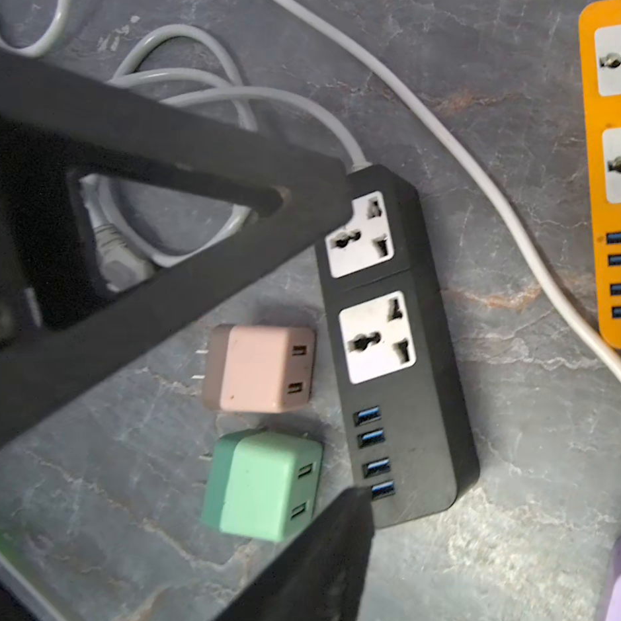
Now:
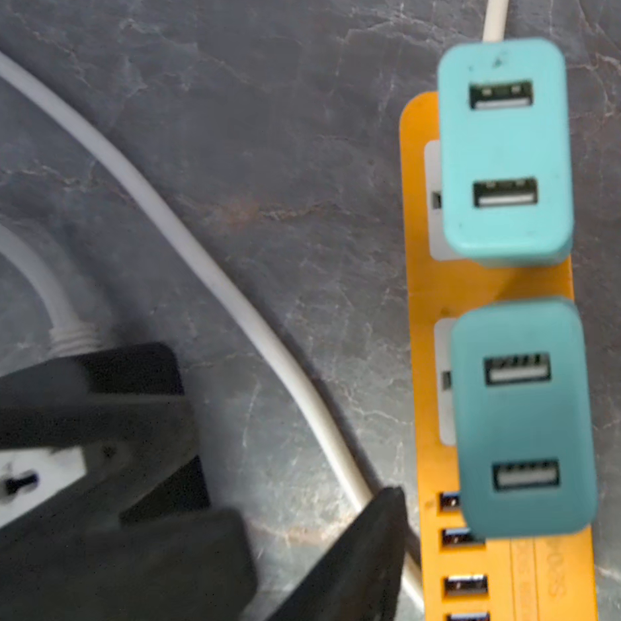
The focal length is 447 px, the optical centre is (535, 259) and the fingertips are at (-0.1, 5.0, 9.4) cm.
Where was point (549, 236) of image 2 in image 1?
out of view
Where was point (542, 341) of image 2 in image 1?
out of view
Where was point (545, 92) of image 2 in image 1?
out of view
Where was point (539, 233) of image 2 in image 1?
out of view
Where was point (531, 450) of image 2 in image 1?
out of view
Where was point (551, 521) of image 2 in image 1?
out of view
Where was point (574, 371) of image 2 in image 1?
out of view
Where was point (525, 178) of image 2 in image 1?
out of view
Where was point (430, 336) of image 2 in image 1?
[599, 142]
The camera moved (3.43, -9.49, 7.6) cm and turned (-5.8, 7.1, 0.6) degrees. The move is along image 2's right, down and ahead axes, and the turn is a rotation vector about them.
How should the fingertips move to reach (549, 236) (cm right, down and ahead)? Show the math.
Same point in image 1: out of view, so can't triangulate
Estimated depth ≈ 8.5 cm
Right of the camera = (x - centre x) · depth / focal length = (549 - 535) · 8.5 / 447 = 0.3 cm
Down from the camera = (y - centre y) · depth / focal length = (236 - 259) · 8.5 / 447 = -0.4 cm
From the fingertips = (right, down, depth) - fingertips = (0.3, -0.4, 8.5) - (-0.1, 5.0, 9.4) = (0.4, -5.4, -0.9) cm
Would closing now pinch that exact spot? no
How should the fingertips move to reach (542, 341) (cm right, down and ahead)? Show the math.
Same point in image 1: out of view, so can't triangulate
Estimated depth ≈ 8.3 cm
Right of the camera = (x - centre x) · depth / focal length = (542 - 535) · 8.3 / 447 = 0.1 cm
Down from the camera = (y - centre y) · depth / focal length = (341 - 259) · 8.3 / 447 = 1.5 cm
From the fingertips = (right, down, depth) - fingertips = (0.1, 1.5, 8.3) - (-0.1, 5.0, 9.4) = (0.2, -3.5, -1.1) cm
Would closing now pinch that exact spot? no
